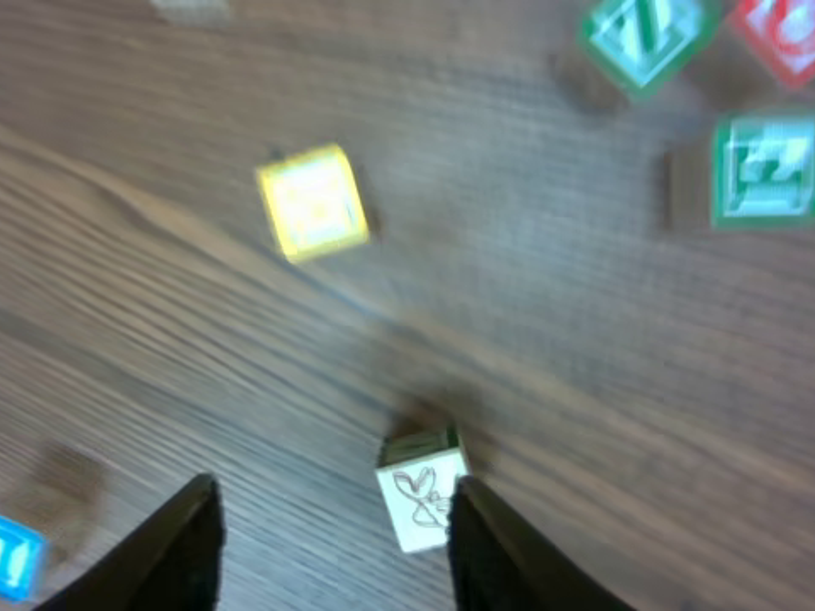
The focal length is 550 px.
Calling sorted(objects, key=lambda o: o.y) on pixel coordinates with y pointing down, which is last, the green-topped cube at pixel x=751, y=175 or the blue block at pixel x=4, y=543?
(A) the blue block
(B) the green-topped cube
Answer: A
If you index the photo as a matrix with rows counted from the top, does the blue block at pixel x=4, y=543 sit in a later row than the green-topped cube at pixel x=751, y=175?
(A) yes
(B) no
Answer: A
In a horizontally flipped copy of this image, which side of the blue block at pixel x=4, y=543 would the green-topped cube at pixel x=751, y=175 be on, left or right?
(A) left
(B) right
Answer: A
